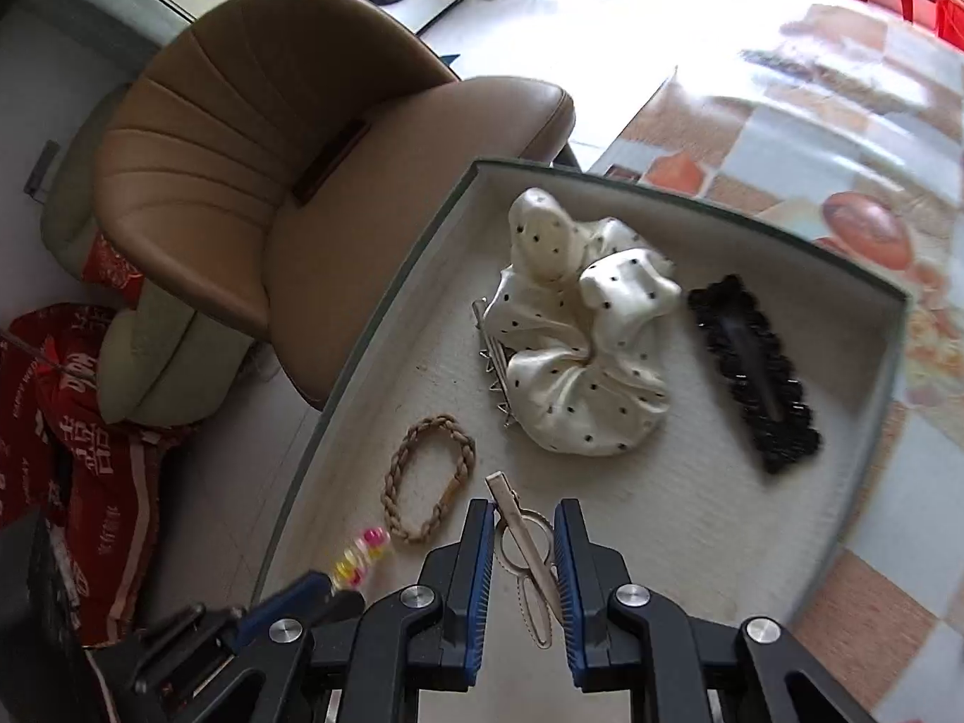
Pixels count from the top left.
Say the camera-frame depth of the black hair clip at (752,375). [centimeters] ~14.8 cm
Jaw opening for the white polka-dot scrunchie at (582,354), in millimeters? ~73 mm
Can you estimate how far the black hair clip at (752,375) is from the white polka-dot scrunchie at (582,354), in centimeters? ~6.7 cm
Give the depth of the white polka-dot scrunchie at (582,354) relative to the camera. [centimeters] ~16.5 cm
